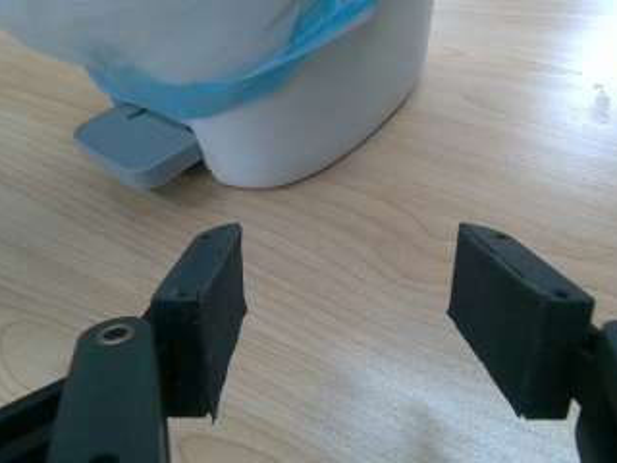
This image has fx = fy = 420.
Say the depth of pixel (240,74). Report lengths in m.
Approximately 0.154 metres.
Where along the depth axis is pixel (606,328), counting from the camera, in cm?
The camera is 6.5 centimetres from pixel (606,328).
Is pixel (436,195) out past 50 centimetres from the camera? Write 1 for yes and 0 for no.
0
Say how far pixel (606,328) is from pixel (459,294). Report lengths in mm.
Close to 38 millimetres.
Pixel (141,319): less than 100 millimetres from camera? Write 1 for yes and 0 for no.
1
